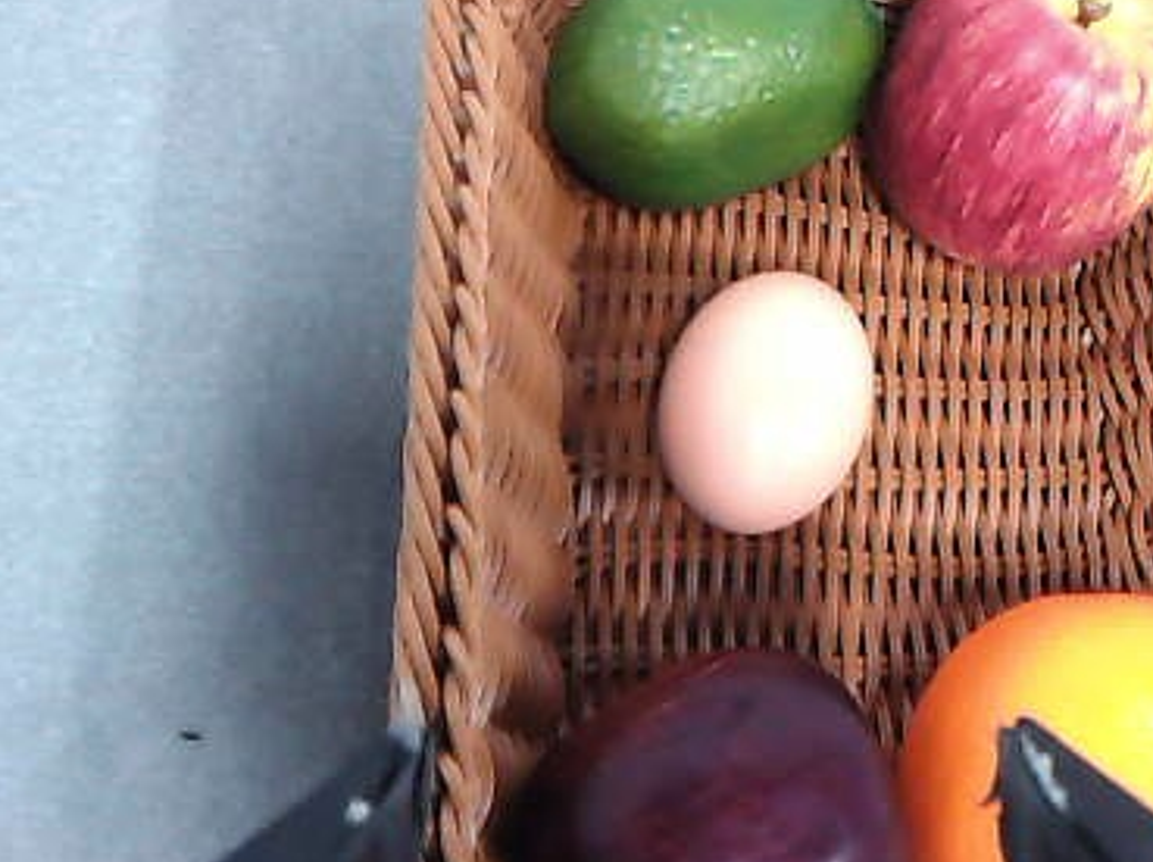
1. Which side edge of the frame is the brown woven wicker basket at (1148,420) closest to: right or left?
Right.
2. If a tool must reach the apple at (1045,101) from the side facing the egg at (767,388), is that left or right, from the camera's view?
Left.
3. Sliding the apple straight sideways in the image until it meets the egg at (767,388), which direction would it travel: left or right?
Left.
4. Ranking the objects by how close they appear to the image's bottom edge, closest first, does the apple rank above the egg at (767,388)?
No.
